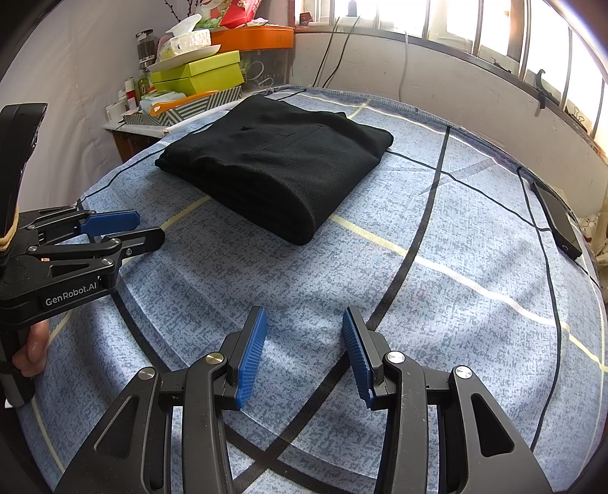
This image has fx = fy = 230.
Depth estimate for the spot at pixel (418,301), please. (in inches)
5.2 in
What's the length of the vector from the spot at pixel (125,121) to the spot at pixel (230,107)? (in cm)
36.8 cm
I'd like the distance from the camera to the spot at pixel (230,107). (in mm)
466 mm
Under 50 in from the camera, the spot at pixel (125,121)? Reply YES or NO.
YES
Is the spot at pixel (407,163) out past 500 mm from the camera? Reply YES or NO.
NO
